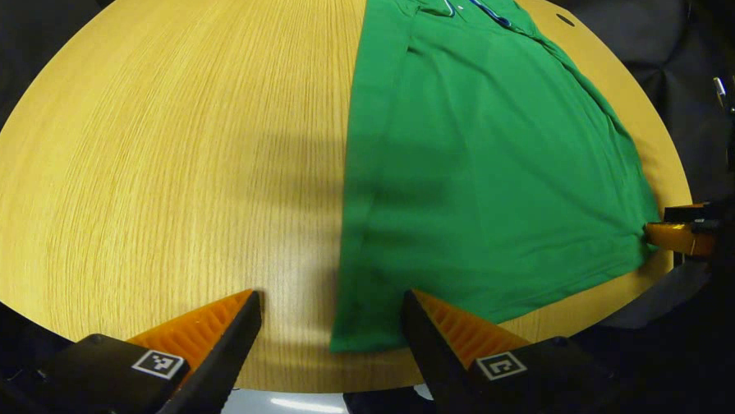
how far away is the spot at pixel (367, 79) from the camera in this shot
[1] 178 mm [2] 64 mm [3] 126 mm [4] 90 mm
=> [1]
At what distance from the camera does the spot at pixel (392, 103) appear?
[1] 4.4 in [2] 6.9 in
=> [2]
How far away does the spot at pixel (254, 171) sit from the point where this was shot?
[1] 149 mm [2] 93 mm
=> [1]
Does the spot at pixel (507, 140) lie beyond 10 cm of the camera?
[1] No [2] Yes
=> [2]
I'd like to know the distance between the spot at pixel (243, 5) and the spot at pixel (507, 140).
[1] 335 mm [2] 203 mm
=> [1]
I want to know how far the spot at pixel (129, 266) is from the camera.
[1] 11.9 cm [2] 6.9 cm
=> [1]
